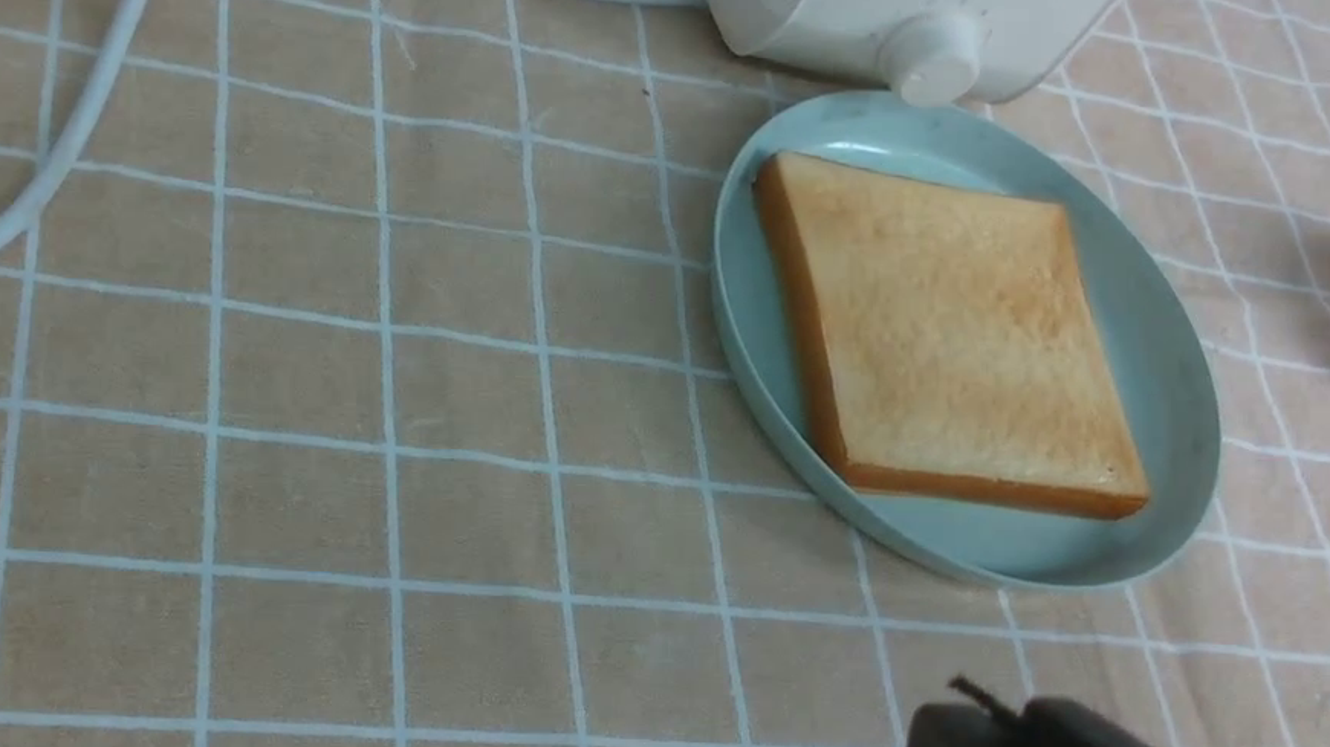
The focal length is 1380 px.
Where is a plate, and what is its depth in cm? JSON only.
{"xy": [1174, 391], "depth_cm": 46.3}
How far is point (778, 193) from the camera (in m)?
0.438
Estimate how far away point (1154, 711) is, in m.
0.423
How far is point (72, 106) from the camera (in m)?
0.387
